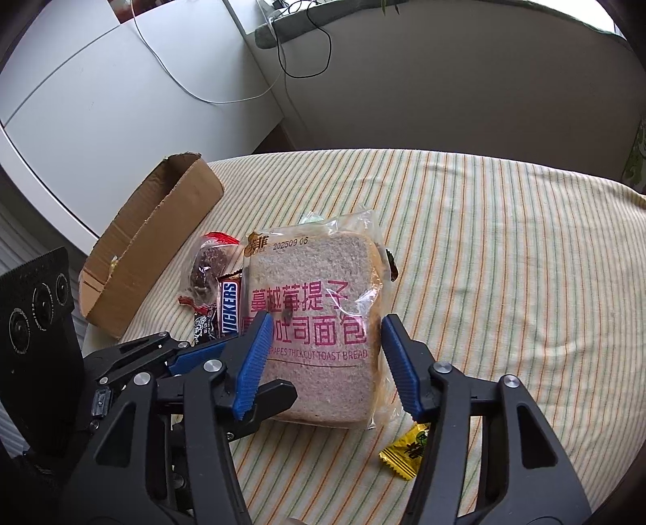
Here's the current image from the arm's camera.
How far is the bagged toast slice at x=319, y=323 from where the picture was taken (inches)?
4.5 inches
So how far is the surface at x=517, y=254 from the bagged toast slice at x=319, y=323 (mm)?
150 millimetres
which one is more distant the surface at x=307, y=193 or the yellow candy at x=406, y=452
the surface at x=307, y=193
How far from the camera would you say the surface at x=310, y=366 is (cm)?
11.2 centimetres
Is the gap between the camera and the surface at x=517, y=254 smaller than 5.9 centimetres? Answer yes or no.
no
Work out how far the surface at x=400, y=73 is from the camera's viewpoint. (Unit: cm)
44.7 centimetres
